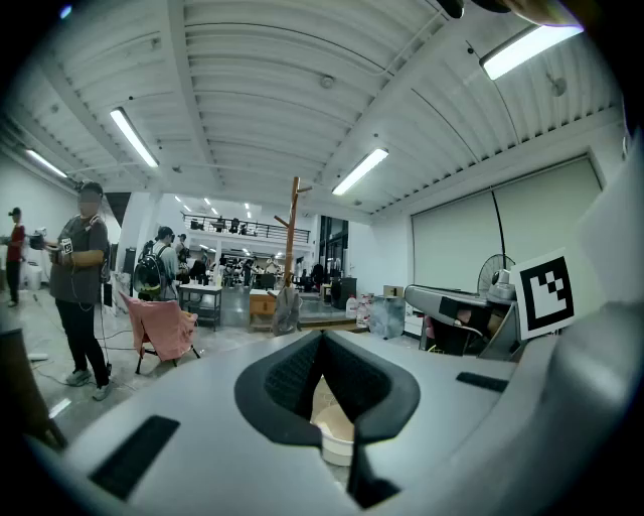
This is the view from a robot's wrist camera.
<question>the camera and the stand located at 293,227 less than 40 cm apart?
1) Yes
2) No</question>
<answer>2</answer>
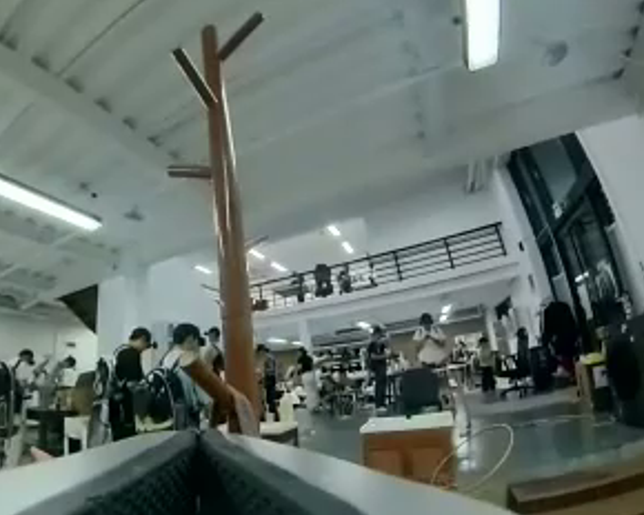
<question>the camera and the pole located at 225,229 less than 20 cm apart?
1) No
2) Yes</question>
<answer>1</answer>
